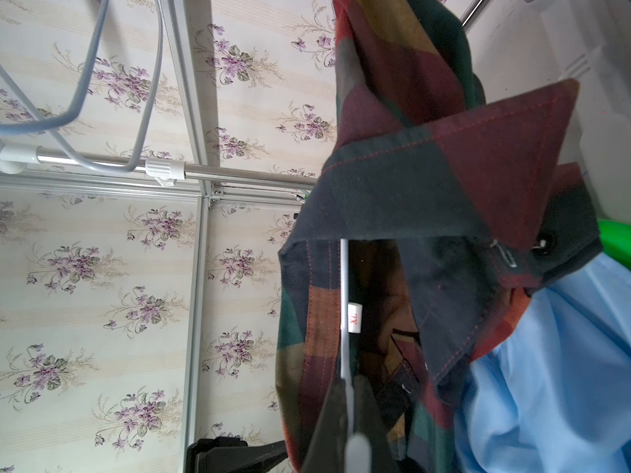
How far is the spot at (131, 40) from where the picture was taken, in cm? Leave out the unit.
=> 51.2
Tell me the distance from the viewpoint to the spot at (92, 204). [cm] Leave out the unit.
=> 82.7
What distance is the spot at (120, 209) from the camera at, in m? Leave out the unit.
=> 0.841
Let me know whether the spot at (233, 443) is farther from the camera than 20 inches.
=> no
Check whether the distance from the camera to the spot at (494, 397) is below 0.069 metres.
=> no
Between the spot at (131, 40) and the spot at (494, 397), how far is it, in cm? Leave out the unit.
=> 68.5
